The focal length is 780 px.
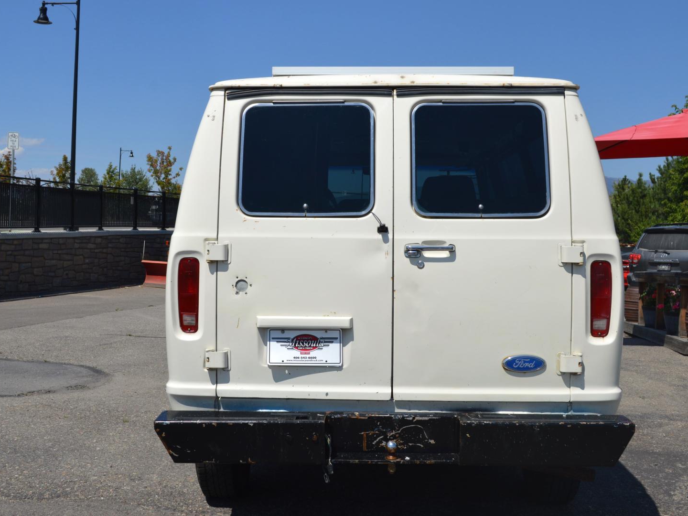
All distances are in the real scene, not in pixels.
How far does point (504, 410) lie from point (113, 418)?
3643mm

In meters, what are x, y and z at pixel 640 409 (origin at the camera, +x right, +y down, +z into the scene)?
(2.60, 1.33, 6.91)

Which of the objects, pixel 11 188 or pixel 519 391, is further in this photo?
pixel 11 188

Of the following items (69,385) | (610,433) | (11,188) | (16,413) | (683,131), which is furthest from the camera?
(11,188)

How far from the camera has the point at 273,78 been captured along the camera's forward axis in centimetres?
395

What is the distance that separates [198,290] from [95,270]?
16132mm

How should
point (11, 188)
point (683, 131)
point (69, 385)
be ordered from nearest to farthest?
point (69, 385) < point (683, 131) < point (11, 188)

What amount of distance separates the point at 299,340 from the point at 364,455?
0.61 metres

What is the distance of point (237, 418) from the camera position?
142 inches

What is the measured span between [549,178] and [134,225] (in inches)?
775

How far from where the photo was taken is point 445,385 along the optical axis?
3.75 m

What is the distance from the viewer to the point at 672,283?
34.3ft

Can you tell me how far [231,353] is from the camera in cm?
375

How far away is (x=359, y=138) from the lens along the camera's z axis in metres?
3.86

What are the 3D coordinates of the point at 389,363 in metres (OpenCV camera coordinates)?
(0.22, 0.51, 3.74)

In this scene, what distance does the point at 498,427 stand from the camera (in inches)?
139

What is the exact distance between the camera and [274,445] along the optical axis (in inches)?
140

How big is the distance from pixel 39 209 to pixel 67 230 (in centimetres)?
136

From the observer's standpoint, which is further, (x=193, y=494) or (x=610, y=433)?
(x=193, y=494)

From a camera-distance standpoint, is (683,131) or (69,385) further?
(683,131)

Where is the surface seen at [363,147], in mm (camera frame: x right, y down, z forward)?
(95, -543, 3852)

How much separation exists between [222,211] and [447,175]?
3.64ft

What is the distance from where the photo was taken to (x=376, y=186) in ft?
12.4
